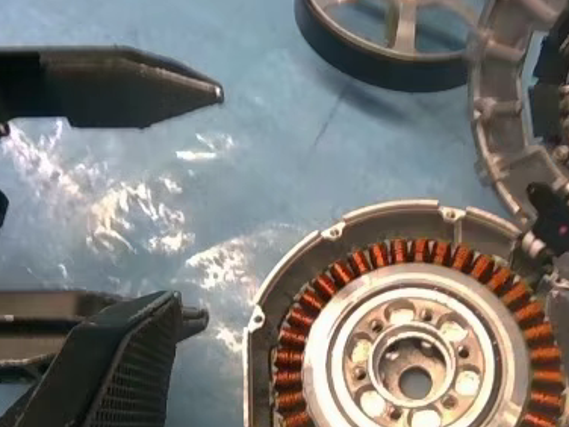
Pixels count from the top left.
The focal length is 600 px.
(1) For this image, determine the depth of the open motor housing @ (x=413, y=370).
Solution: That's 0.185 metres.
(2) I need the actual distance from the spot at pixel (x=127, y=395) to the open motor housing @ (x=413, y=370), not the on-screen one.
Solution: Approximately 0.127 metres.
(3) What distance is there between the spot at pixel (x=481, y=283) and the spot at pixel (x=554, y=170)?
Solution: That's roughly 0.044 metres.
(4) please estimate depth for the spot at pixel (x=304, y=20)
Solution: Looks like 0.263 metres.
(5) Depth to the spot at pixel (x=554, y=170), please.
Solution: Roughly 0.176 metres.
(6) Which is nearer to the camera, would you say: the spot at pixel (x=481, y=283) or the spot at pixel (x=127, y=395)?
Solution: The nearer one is the spot at pixel (x=127, y=395).
